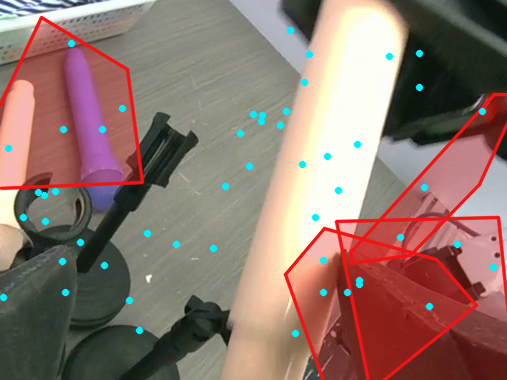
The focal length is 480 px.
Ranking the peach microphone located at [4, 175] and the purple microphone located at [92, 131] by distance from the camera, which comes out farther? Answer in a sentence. Between the peach microphone located at [4, 175] and the purple microphone located at [92, 131], the greater distance from the camera belongs to the purple microphone.
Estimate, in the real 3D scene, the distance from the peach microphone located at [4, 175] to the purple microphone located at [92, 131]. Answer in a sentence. The segment joining the peach microphone located at [4, 175] and the purple microphone located at [92, 131] has a length of 12 centimetres.
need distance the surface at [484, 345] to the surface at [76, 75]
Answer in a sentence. The distance separating the surface at [484, 345] and the surface at [76, 75] is roughly 59 centimetres.
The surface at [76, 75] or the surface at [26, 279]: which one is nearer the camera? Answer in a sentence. Looking at the surface at [76, 75] and the surface at [26, 279], the camera sits closer to the surface at [26, 279].
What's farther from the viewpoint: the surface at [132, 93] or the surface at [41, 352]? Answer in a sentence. Between the surface at [132, 93] and the surface at [41, 352], the greater distance from the camera belongs to the surface at [132, 93].
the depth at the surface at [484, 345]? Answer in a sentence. The surface at [484, 345] lies at roughly 7 centimetres from the camera.
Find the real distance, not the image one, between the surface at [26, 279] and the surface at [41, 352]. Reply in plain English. Straight-line distance, the surface at [26, 279] to the surface at [41, 352]: 2 centimetres.
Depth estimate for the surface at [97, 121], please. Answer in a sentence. Along the camera's viewing axis, the surface at [97, 121] is 55 centimetres out.
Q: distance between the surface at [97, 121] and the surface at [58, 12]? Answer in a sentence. The distance of the surface at [97, 121] from the surface at [58, 12] is about 12 centimetres.
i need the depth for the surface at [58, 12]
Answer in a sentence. From the lens, the surface at [58, 12] is about 51 centimetres away.
